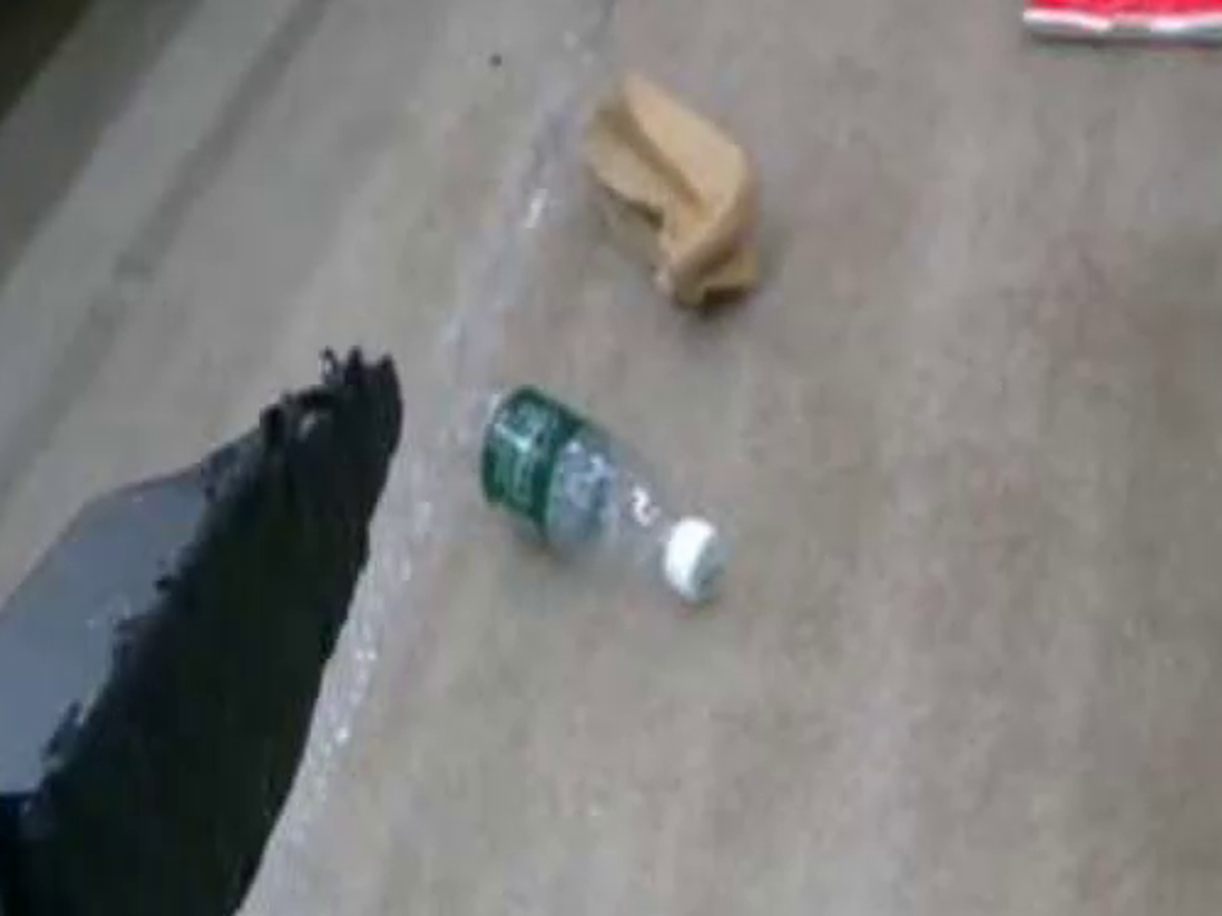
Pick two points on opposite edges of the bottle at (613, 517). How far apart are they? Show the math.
Physical span ≈ 15.5 cm
Opposite edges: (487, 421), (711, 592)
Apparent span = √((711 - 487)² + (592 - 421)²) = 282 px
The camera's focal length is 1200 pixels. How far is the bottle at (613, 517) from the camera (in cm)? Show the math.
Depth = focal length · physical span / apparent span = 1200 · 15.5 / 282 = 66.0 cm
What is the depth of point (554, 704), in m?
0.667
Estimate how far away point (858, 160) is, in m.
0.851
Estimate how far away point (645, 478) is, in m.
0.739
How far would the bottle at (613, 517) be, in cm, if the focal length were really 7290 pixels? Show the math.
Depth = focal length · physical span / apparent span = 7290 · 15.5 / 282 = 400.7 cm
